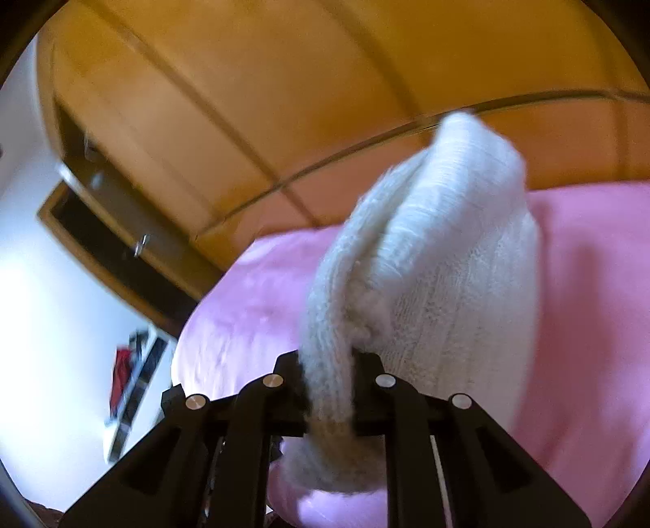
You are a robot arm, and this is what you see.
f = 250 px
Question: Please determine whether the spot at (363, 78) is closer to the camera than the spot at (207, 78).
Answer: yes

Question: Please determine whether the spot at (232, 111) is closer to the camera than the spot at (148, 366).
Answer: yes

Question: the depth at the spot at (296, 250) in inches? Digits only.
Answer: 25.5

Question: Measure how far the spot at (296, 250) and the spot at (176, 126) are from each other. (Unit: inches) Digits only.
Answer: 20.3

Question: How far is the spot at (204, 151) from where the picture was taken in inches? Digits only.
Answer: 23.6

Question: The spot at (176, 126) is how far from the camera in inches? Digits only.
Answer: 21.3

